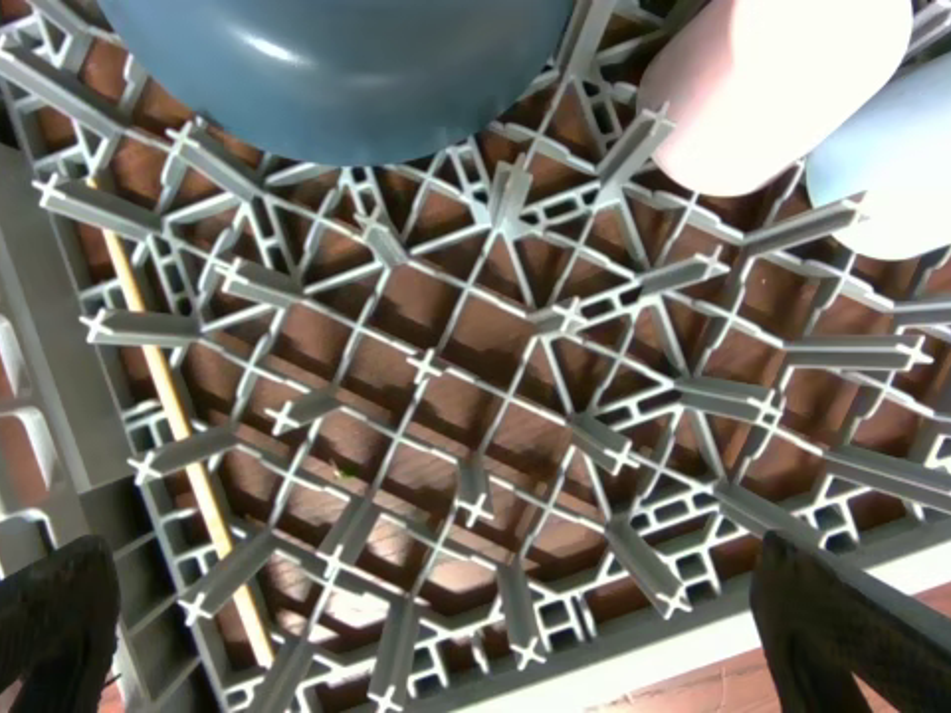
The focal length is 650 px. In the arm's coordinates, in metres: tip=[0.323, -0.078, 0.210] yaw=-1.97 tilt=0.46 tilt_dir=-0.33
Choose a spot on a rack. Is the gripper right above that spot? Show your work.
Rack: pixel (409, 377)
Going straight down, the gripper lands at: (455, 439)
Error right in the picture ≈ -0.023 m
Error up in the picture ≈ 0.031 m
Picture right, in the arm's axes = (cos(yaw), sin(yaw)) = (cos(-1.97), sin(-1.97)) = (-0.389, -0.921)
Picture up, in the arm's axes = (-sin(yaw), cos(yaw)) = (0.921, -0.389)
Move = error right × picture right + error up × picture up = -0.023 × (-0.389, -0.921) + 0.031 × (0.921, -0.389) = (0.037, 0.009) m
New position = tip + move = (0.323, -0.078) + (0.037, 0.009) = (0.360, -0.069) m
Length of the move = √(0.037² + 0.009²) = 0.038 m
Lined up (within 0.02 m)? 0.038 ≥ 0.02, so no
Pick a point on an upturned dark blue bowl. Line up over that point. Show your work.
Upturned dark blue bowl: pixel (337, 70)
Going straight down, the gripper lands at: (455, 439)
Error right in the picture ≈ -0.040 m
Error up in the picture ≈ 0.136 m
Picture right, in the arm's axes = (cos(yaw), sin(yaw)) = (cos(-1.97), sin(-1.97)) = (-0.389, -0.921)
Picture up, in the arm's axes = (-sin(yaw), cos(yaw)) = (0.921, -0.389)
Move = error right × picture right + error up × picture up = -0.040 × (-0.389, -0.921) + 0.136 × (0.921, -0.389) = (0.141, -0.016) m
New position = tip + move = (0.323, -0.078) + (0.141, -0.016) = (0.464, -0.094) m
Length of the move = √(0.141² + (-0.016)²) = 0.142 m
Lined up before moving (within 0.02 m)? 0.142 ≥ 0.02, so no
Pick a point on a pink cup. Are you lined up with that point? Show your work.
Pink cup: pixel (773, 82)
Going straight down, the gripper lands at: (455, 439)
Error right in the picture ≈ 0.104 m
Error up in the picture ≈ 0.129 m
Picture right, in the arm's axes = (cos(yaw), sin(yaw)) = (cos(-1.97), sin(-1.97)) = (-0.389, -0.921)
Picture up, in the arm's axes = (-sin(yaw), cos(yaw)) = (0.921, -0.389)
Move = error right × picture right + error up × picture up = 0.104 × (-0.389, -0.921) + 0.129 × (0.921, -0.389) = (0.078, -0.146) m
New position = tip + move = (0.323, -0.078) + (0.078, -0.146) = (0.401, -0.224) m
Length of the move = √(0.078² + (-0.146)²) = 0.166 m
Lined up (within 0.02 m)? 0.166 ≥ 0.02, so no
